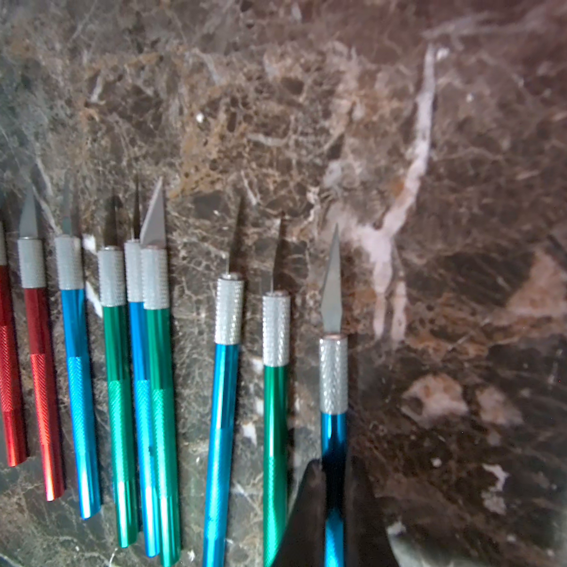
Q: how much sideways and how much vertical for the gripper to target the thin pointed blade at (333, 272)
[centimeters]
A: Right by 0.0 cm, up by 5.0 cm.
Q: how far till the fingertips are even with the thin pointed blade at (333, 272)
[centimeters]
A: Approximately 2.4 cm.
